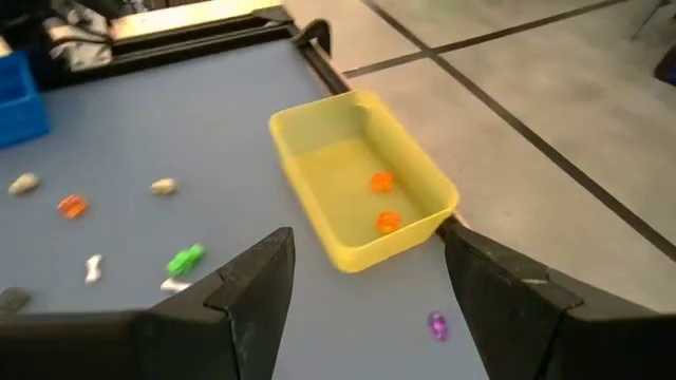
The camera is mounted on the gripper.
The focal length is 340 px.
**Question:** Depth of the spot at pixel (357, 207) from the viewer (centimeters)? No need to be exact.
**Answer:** Roughly 38 cm from the viewpoint.

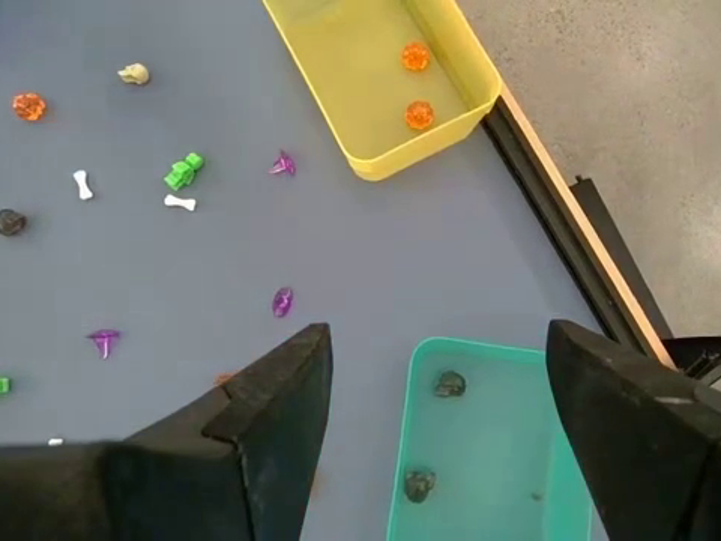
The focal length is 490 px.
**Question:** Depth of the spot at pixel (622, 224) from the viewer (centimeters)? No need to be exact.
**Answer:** Roughly 121 cm from the viewpoint.

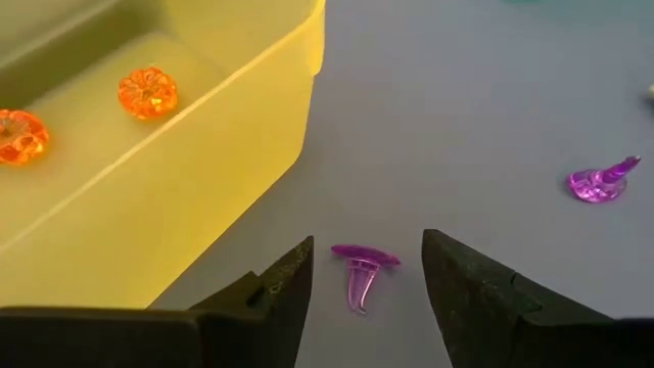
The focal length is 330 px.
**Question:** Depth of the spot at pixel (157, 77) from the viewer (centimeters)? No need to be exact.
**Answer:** Roughly 14 cm from the viewpoint.

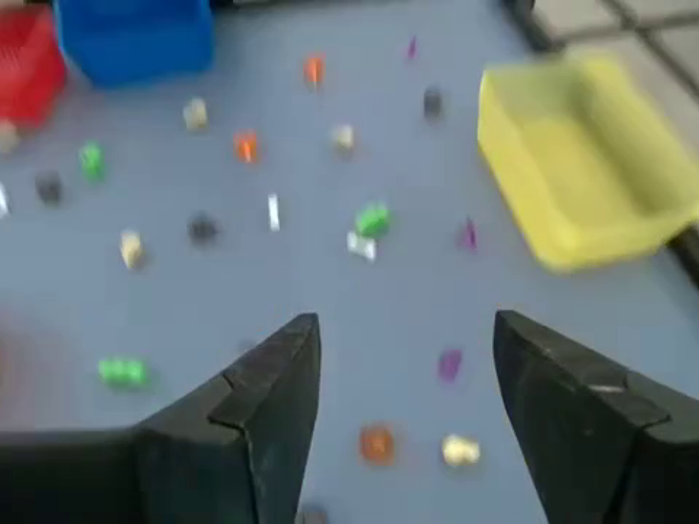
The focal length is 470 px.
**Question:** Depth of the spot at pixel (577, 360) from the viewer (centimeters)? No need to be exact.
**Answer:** Roughly 8 cm from the viewpoint.

